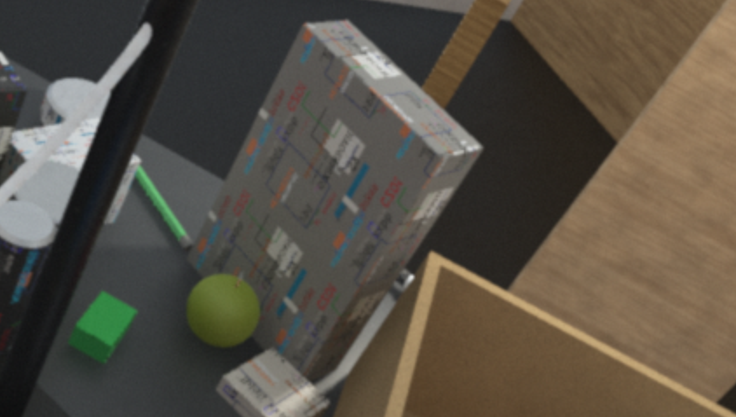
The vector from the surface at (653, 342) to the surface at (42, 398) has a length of 1.964 metres.
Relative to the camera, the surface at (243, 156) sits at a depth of 1.054 metres.
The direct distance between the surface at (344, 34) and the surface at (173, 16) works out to 0.364 metres.
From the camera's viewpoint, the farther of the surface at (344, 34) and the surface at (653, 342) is the surface at (653, 342).
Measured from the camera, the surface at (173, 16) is 0.651 metres away.
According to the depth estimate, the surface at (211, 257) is 1.106 metres from the camera.
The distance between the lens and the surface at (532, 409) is 1.078 metres.
